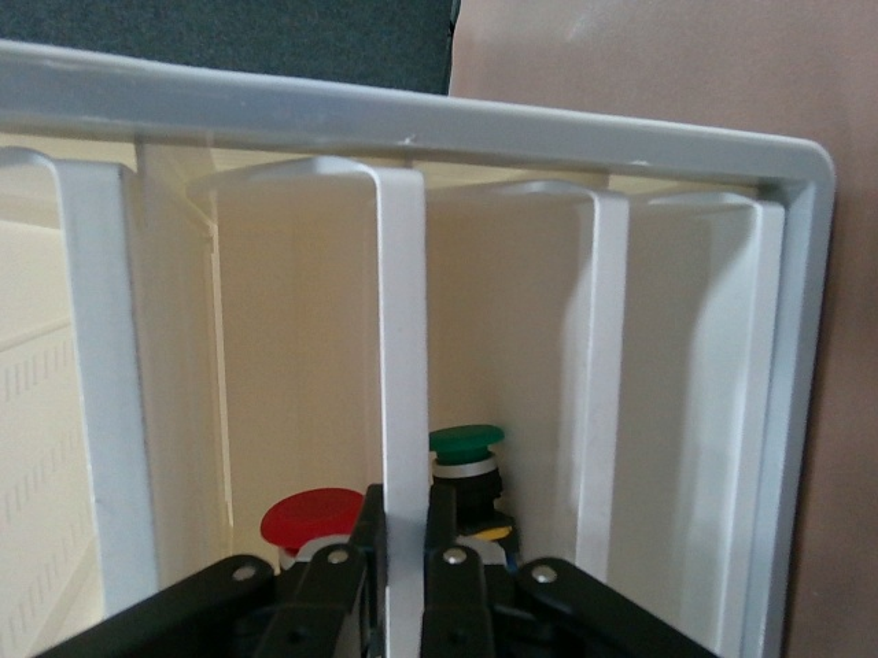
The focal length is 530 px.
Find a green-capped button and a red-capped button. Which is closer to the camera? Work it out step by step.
Green-capped button: at (467, 447), depth ≈ 22.5 cm
Red-capped button: at (313, 518), depth ≈ 20.2 cm
Comparison: 20.2 < 22.5
Answer: red-capped button
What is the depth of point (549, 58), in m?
0.358
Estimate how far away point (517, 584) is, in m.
0.114
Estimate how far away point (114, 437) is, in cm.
12.1
